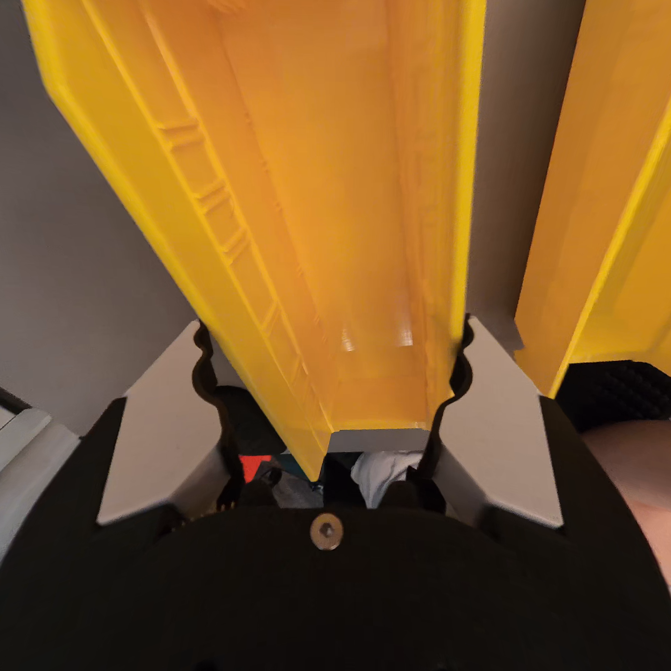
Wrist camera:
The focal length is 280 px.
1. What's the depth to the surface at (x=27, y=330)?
37.5 cm.
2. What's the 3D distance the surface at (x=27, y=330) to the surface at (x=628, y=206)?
59.6 cm.
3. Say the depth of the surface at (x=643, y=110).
11.2 cm.
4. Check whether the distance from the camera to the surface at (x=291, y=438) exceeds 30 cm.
No.
